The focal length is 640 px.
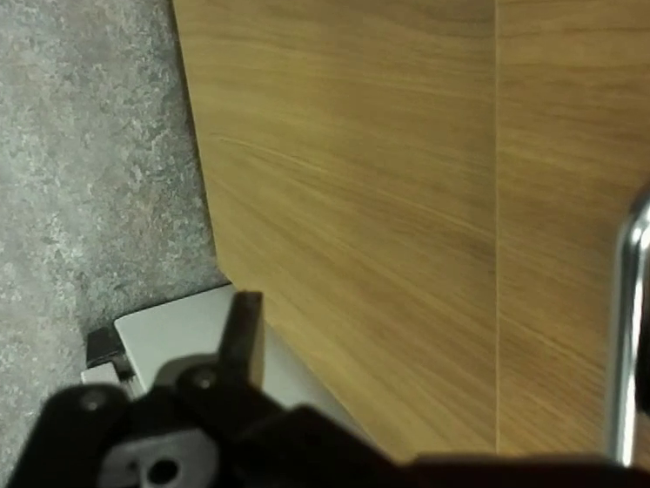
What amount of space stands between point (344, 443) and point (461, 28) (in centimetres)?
21.9

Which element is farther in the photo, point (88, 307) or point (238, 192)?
point (88, 307)

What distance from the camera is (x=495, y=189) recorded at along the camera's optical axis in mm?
259

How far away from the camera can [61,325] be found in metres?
0.840

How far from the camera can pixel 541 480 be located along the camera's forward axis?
0.093 meters

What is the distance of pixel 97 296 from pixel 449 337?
2.055 ft

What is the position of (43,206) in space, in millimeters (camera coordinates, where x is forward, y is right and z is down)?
(787, -352, -47)

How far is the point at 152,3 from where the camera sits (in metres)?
0.774

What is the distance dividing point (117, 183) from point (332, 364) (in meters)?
0.439

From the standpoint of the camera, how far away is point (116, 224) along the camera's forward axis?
2.727 feet

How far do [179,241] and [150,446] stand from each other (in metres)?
0.780

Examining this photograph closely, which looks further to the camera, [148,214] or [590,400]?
[148,214]

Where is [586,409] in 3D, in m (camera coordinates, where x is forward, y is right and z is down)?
(0.238, 0.095, 0.060)

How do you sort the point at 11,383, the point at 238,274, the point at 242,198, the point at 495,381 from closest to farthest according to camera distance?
the point at 495,381, the point at 242,198, the point at 238,274, the point at 11,383

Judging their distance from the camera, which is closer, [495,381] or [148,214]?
[495,381]

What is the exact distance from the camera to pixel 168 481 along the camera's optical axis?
0.116 m

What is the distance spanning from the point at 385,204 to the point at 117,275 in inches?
22.79

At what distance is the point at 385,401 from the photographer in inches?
17.49

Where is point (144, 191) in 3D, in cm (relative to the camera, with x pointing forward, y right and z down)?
(83.4, -23.7, -7.0)

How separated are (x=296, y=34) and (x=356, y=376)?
24.9 cm

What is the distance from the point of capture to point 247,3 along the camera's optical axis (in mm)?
489

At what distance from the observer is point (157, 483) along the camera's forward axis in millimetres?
115

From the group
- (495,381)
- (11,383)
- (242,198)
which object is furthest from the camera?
(11,383)
